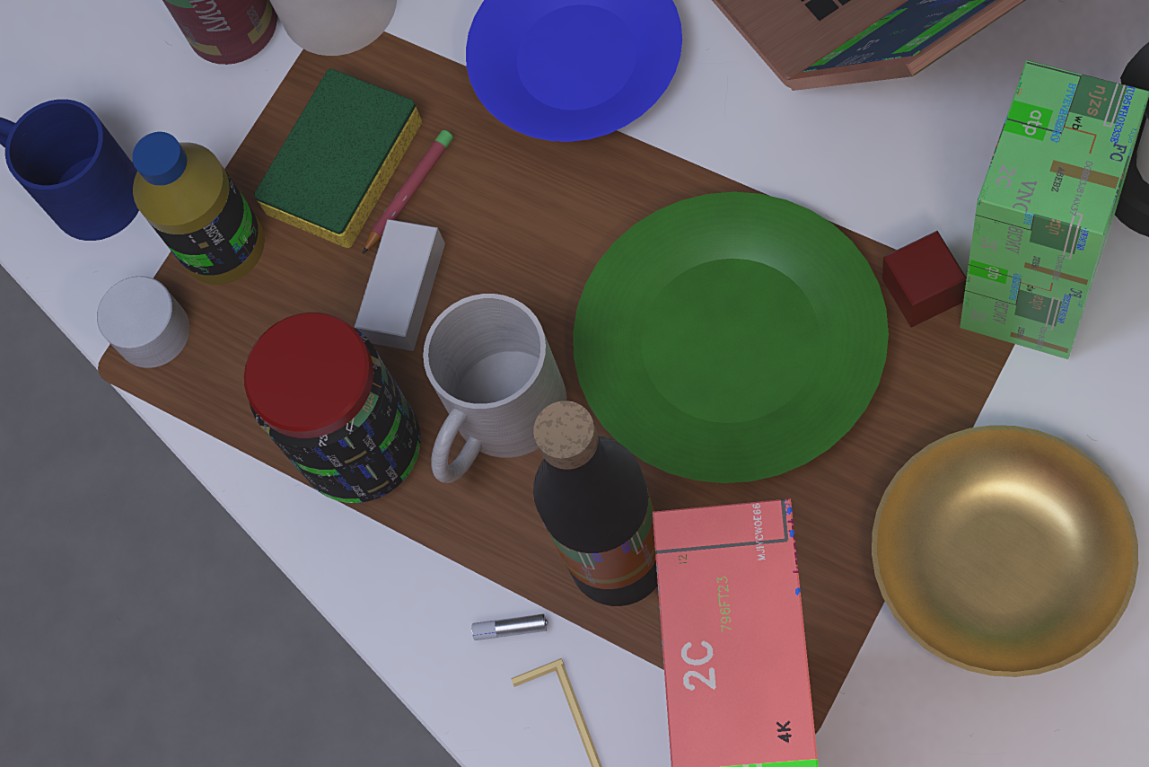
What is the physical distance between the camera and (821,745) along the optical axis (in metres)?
1.075

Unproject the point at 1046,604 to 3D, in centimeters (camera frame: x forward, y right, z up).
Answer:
(108.2, 27.3, -12.8)

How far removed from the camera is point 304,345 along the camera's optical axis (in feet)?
3.498

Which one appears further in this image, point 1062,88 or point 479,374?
point 479,374

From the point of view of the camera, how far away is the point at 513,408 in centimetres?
109.4

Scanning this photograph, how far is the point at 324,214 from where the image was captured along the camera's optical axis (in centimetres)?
121.3

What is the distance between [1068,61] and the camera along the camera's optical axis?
121.1 centimetres

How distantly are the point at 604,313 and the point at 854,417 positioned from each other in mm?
170

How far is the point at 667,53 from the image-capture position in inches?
48.61

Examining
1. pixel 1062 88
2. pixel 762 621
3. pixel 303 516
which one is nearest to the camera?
pixel 762 621

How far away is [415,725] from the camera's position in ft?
6.630

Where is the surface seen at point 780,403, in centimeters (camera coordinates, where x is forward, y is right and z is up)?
(114.9, 12.7, -1.2)

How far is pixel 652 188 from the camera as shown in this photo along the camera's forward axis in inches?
47.98

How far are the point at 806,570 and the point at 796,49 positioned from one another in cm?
35.0

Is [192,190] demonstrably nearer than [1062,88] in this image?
No

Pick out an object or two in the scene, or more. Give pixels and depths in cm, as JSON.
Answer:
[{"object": "cylinder", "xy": [143, 321], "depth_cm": 119.4}, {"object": "box", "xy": [400, 284], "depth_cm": 119.0}]

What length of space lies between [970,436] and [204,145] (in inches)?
21.79

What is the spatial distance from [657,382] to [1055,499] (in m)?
0.250
